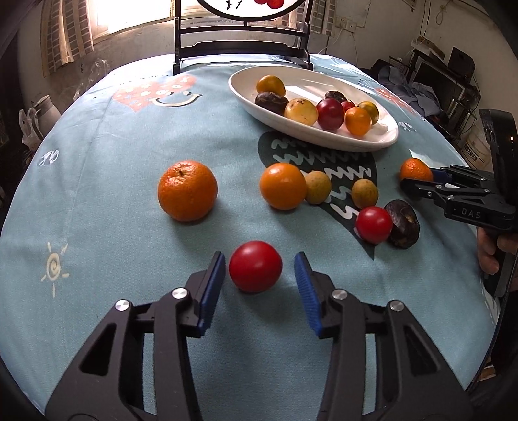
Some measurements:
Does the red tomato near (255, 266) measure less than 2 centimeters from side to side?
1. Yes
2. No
2.
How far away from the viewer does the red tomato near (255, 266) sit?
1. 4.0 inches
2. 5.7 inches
1.
